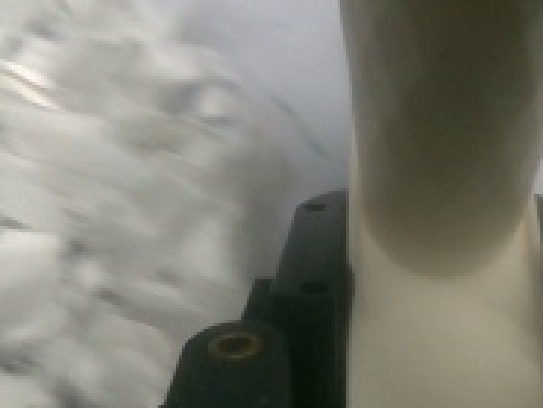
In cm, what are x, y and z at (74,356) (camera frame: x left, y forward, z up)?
(4.1, 14.4, -3.3)

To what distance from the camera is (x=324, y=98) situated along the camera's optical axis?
7.40 inches

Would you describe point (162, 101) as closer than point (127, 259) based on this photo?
No

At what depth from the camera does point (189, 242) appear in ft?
0.53

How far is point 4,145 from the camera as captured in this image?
16.6 cm

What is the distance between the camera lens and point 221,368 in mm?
71

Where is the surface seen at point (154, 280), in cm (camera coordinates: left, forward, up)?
(2.6, 15.4, -1.8)

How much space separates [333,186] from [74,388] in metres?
0.08

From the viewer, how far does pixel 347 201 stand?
10.5cm

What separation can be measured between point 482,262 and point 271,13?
0.14 metres

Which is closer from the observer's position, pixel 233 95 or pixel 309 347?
pixel 309 347

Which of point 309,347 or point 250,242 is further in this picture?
point 250,242

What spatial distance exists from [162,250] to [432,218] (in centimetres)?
8.8

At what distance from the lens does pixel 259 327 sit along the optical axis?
7.7 centimetres

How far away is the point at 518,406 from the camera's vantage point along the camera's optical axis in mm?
75

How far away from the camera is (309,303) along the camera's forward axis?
0.264ft

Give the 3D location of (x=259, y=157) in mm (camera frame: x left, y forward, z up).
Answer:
(2, 175, 13)

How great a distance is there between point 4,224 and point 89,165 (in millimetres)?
23

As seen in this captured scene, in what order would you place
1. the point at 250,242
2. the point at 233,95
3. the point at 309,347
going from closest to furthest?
the point at 309,347, the point at 250,242, the point at 233,95

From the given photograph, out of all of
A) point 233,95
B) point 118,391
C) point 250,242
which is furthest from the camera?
point 233,95

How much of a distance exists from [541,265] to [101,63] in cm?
13.5

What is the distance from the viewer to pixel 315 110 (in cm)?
18.5

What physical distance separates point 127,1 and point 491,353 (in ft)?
0.51
